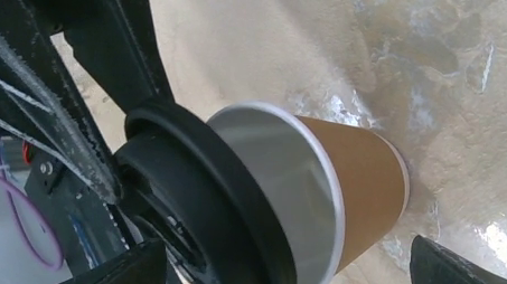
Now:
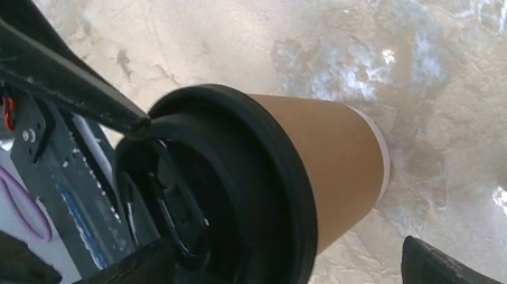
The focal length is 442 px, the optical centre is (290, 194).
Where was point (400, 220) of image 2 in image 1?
[396, 253]
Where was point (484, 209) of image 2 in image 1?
[471, 243]
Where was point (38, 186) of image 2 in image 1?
[51, 216]
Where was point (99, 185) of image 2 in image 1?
[111, 216]
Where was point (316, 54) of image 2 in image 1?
[323, 103]
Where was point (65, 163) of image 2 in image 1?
[79, 195]
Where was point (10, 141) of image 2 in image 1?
[26, 172]
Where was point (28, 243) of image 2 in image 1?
[34, 272]
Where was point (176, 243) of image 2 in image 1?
moved
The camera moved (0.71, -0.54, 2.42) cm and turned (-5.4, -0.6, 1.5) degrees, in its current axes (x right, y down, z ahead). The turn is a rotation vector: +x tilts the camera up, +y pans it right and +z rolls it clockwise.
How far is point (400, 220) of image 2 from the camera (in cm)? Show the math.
Same point in image 1: (396, 253)
Lens distortion: small
Without the rotation = (396, 253) rotated by (5.4, 0.6, -1.5) degrees = (401, 208)
Disparity in y = 208 - 220 = -12 px
Pixels from centre = 208 - 194 = 14 px
Depth = (focal length * move down - pixels from centre * move ahead) / disparity = (442 * (-0.54) - 14 * 2.42) / (-12) = (-238.68 - 33.88) / (-12) = -272.56 / (-12) = 22.7 cm
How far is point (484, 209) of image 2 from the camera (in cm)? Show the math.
Same point in image 1: (471, 243)
Lens distortion: small
Without the rotation = (471, 243) rotated by (5.4, 0.6, -1.5) degrees = (476, 196)
Disparity in y = 196 - 209 = -13 px
Pixels from centre = 196 - 194 = 2 px
Depth = (focal length * move down - pixels from centre * move ahead) / disparity = (442 * (-0.54) - 2 * 2.42) / (-13) = (-238.68 - 4.84) / (-13) = -243.52 / (-13) = 18.7 cm
